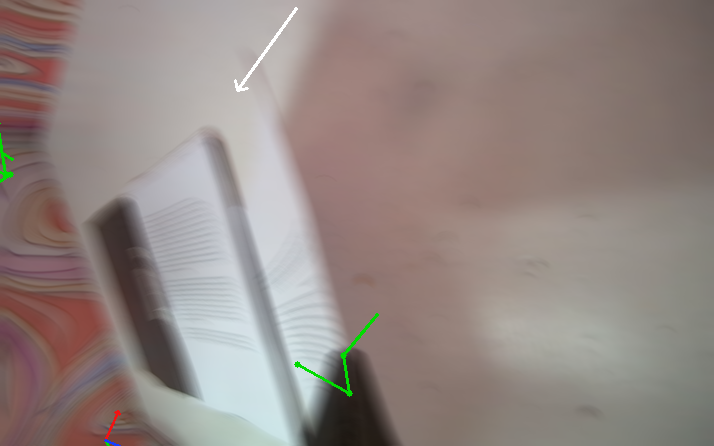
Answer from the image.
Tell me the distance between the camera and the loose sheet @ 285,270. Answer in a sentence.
The z-distance from the camera to the loose sheet @ 285,270 is 0.215 metres.
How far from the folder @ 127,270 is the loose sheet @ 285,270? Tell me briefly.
The loose sheet @ 285,270 and the folder @ 127,270 are 0.389 metres apart.
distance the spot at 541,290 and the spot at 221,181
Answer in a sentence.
The segment joining the spot at 541,290 and the spot at 221,181 has a length of 0.246 metres.
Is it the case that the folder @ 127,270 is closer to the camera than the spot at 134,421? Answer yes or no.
yes
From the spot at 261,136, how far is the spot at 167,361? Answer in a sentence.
The segment joining the spot at 261,136 and the spot at 167,361 has a length of 0.443 metres.
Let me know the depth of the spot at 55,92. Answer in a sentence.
From where the picture was taken, the spot at 55,92 is about 0.456 metres away.
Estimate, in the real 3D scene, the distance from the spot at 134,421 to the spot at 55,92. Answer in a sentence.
distance from the spot at 134,421 to the spot at 55,92 is roughly 0.772 metres
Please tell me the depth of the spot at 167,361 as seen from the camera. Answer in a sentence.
From the lens, the spot at 167,361 is about 0.431 metres away.
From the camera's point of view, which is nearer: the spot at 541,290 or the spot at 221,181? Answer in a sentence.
Comparing the spot at 541,290 and the spot at 221,181, the smaller distance from the camera belongs to the spot at 541,290.
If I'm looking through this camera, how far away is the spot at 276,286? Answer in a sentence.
The spot at 276,286 lies at roughly 0.228 metres from the camera.
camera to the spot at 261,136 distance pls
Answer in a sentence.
As far as I can tell, the spot at 261,136 is 0.196 metres from the camera.
